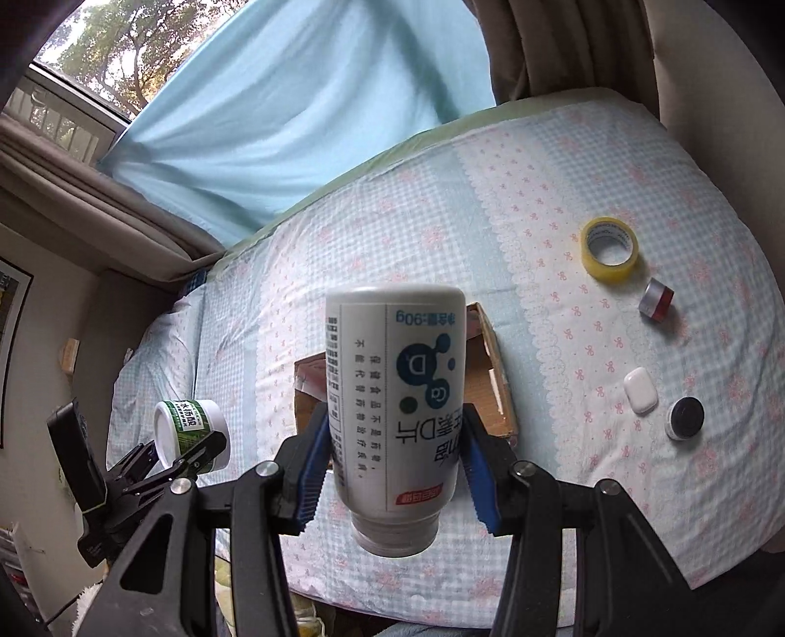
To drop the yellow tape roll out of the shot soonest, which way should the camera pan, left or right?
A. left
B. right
A.
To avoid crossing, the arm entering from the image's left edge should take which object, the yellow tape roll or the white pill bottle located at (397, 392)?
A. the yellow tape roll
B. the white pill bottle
B.
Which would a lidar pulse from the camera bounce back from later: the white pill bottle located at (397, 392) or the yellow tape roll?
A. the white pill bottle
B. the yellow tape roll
B.
